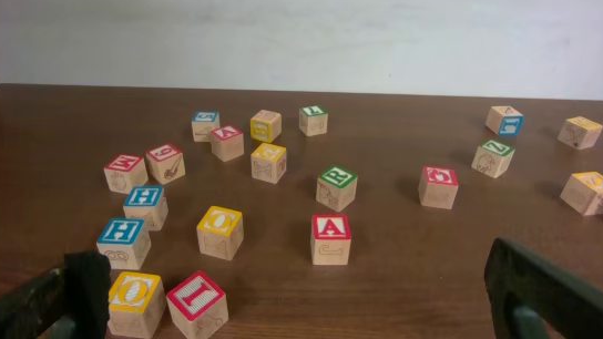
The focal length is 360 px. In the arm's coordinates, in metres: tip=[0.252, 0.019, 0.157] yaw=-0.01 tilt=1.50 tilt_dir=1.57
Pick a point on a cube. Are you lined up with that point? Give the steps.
Cube: pixel (331, 238)
Where the gripper would land, going straight down: below the picture
Gap right in the picture ≈ 0.039 m
Gap up in the picture ≈ 0.147 m
Picture right, in the arm's axes = (cos(yaw), sin(yaw)) = (cos(-0.01), sin(-0.01)) = (1.000, -0.010)
Picture up, in the arm's axes = (-sin(yaw), cos(yaw)) = (0.010, 1.000)
Move = gap right · picture right + gap up · picture up = 0.039 · (1.000, -0.010) + 0.147 · (0.010, 1.000) = (0.040, 0.147) m
Target = tip + move = (0.252, 0.019) + (0.040, 0.147) = (0.292, 0.166) m
Distance to move = √(0.040² + 0.147²) = 0.152 m
Lined up (within 0.02 m)? 0.152 ≥ 0.02, so no
